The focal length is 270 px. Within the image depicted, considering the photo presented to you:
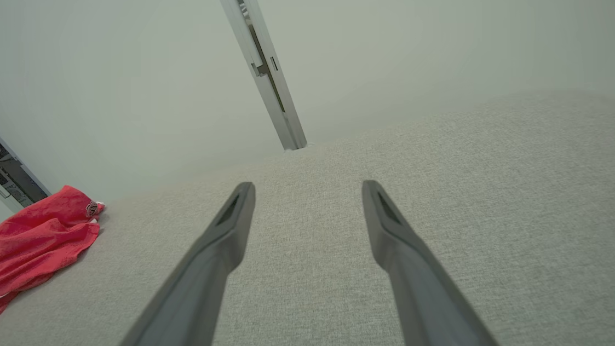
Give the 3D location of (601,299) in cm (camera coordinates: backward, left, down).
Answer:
(-16.8, -18.5, 8.0)

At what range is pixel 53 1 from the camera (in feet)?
2.102

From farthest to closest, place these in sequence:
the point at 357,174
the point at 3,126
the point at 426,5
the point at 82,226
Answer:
the point at 3,126 → the point at 426,5 → the point at 82,226 → the point at 357,174

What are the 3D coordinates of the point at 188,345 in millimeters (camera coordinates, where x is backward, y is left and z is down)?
(-56, 25, 37)

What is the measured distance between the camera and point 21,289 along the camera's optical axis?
14.83 inches

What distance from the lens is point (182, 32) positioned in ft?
2.183

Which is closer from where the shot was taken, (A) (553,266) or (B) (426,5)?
(A) (553,266)

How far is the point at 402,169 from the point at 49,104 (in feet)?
3.483

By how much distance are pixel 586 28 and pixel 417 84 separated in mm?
383

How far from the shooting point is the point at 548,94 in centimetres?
40.2

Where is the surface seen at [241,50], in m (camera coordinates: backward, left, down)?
(-0.682, 0.169, -0.315)

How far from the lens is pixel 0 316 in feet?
1.170

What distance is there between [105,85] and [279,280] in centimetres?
83.0

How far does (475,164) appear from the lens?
30.5 cm

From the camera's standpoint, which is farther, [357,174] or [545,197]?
[357,174]

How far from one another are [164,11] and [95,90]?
340mm

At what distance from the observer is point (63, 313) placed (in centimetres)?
31.4

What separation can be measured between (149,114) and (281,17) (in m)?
0.485

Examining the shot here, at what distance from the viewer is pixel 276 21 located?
2.097 feet

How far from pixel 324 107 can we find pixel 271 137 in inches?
7.13

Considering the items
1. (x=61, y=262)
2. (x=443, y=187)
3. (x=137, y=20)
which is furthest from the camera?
(x=137, y=20)

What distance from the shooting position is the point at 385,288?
219mm

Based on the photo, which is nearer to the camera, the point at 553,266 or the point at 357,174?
the point at 553,266
